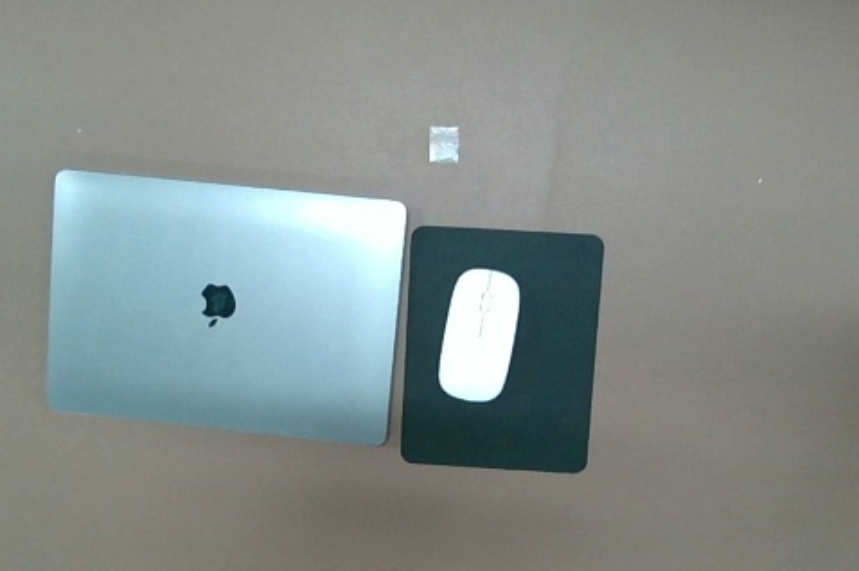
> If a label said the white mouse is shorter than the silver laptop, would the label be inaccurate?
no
> Which way, right or left in the camera view, would the silver laptop need to slide to close the horizontal gap with the white mouse?
right
> If the white mouse started tipping sideways toward the silver laptop, which side of the white mouse, right or left as the camera sees it, would need a brace?
left
> Centered and lined up on top of the silver laptop, would the white mouse extend past both ends of it?
no
